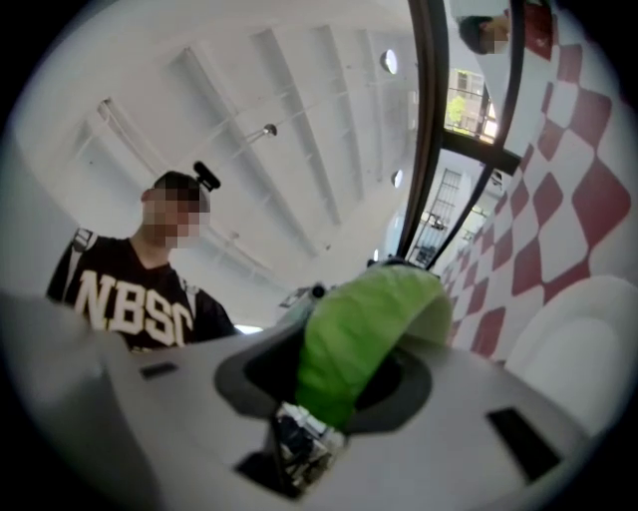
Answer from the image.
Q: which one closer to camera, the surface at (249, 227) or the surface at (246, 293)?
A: surface at (249, 227)
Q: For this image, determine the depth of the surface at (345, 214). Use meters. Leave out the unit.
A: 6.05
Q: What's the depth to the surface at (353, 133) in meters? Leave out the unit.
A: 4.07
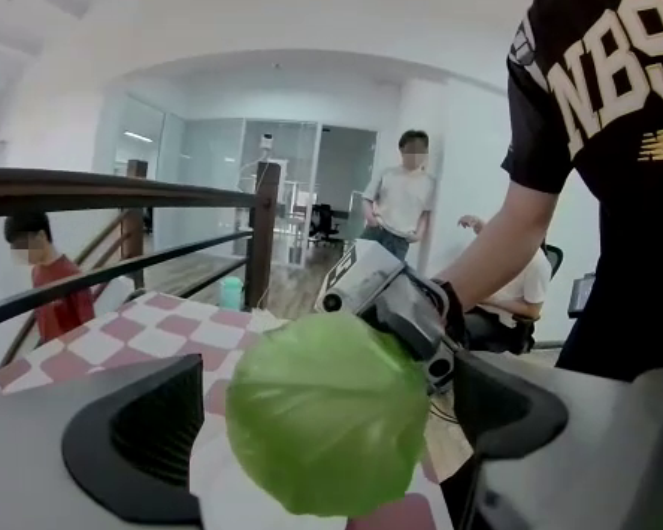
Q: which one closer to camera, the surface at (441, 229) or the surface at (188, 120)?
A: surface at (441, 229)
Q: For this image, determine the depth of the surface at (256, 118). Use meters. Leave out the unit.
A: 3.40
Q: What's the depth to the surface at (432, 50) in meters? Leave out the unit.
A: 1.23
